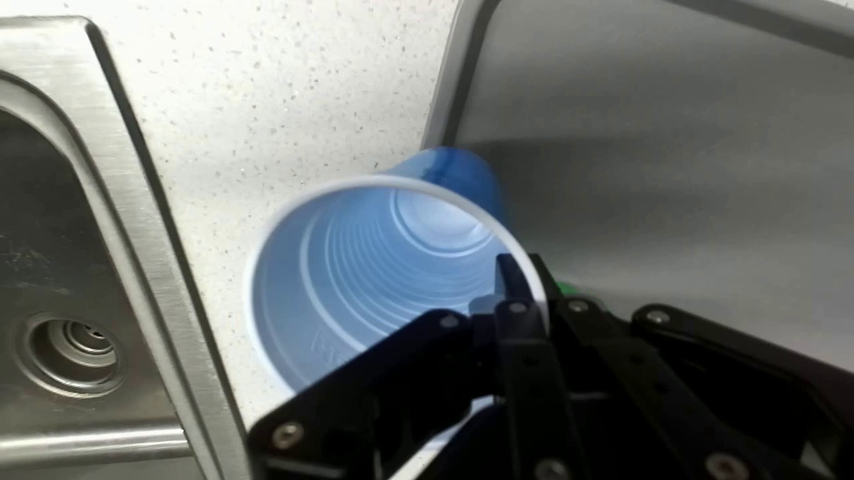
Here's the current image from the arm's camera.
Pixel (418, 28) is 0.0 cm above the countertop.
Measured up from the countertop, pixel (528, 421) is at 22.7 cm.
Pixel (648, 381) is 21.8 cm above the countertop.
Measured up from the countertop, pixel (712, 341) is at 19.9 cm.
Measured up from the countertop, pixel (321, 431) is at 22.1 cm.
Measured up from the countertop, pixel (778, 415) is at 21.3 cm.
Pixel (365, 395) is 21.2 cm above the countertop.
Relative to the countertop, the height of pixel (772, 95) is 0.0 cm.
